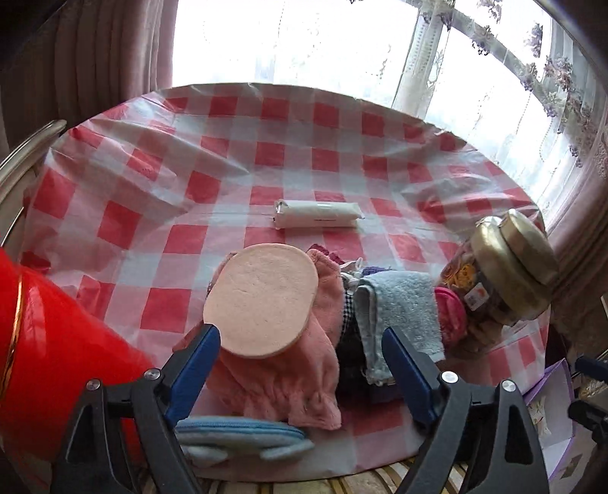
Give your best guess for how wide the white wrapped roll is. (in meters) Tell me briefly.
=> About 0.038 m across.
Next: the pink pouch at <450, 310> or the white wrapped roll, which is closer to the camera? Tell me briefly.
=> The nearer one is the pink pouch.
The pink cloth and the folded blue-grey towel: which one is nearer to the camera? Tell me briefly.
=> That would be the pink cloth.
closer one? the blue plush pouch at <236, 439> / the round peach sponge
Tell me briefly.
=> The closer one is the blue plush pouch.
